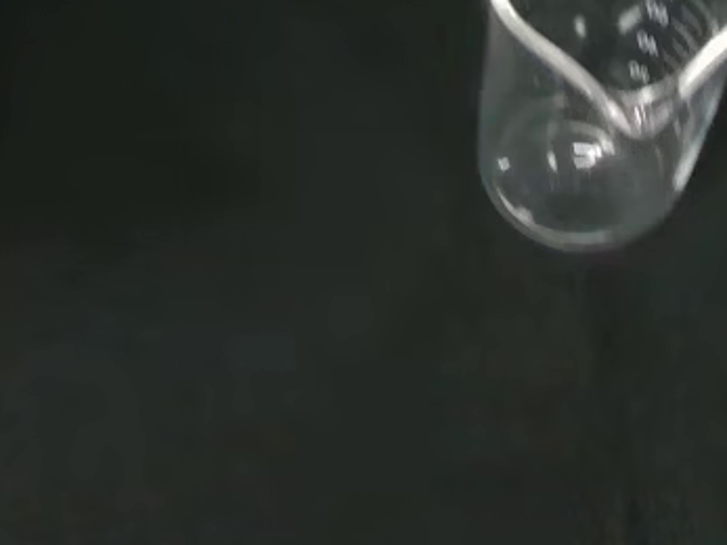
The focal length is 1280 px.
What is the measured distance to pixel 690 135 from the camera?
0.929ft

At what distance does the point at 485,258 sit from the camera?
315 mm

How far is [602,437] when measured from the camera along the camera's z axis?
0.295m

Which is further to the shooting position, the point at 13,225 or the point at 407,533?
the point at 13,225

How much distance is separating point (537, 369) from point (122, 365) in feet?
0.320

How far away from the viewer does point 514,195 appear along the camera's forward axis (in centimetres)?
30.7

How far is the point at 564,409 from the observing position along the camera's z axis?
298 mm

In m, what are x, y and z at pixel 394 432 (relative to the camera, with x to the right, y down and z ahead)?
(0.007, 0.037, 0.296)

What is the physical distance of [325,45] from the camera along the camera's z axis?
34.4 cm

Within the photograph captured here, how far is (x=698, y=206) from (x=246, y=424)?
4.84 inches

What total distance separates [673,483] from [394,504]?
0.201 feet

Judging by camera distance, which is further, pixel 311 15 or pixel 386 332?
pixel 311 15

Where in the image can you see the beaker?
(617,63)

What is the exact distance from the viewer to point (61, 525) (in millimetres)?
288

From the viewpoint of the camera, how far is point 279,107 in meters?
0.335

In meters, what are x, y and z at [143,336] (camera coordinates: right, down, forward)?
(-0.053, 0.015, 0.307)

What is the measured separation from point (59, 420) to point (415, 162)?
0.357 feet

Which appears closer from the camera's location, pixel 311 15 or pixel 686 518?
pixel 686 518
